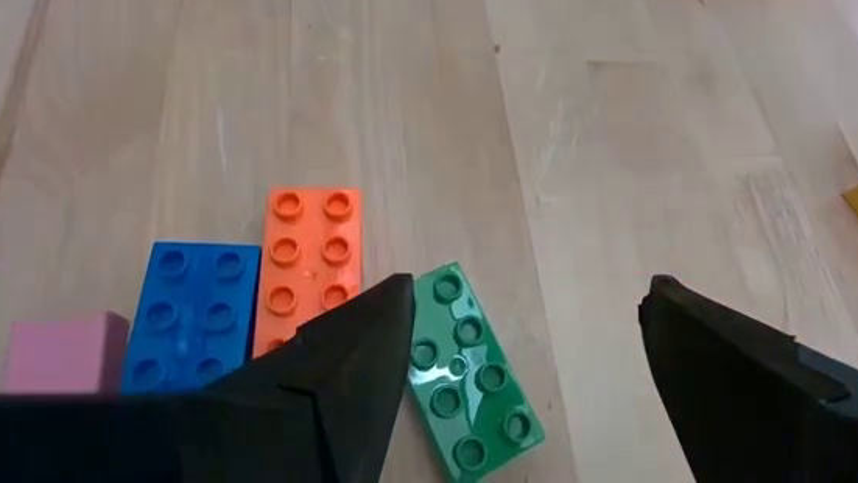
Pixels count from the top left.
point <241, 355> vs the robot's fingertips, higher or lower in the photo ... lower
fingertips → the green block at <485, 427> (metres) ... 0.07
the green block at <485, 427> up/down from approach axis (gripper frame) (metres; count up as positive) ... -0.06
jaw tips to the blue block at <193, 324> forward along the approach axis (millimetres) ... 31
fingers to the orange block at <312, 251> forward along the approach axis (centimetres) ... 5
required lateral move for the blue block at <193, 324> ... left
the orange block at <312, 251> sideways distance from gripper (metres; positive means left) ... 0.07
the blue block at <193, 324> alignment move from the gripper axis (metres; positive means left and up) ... [0.10, -0.03]
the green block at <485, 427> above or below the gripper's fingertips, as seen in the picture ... below
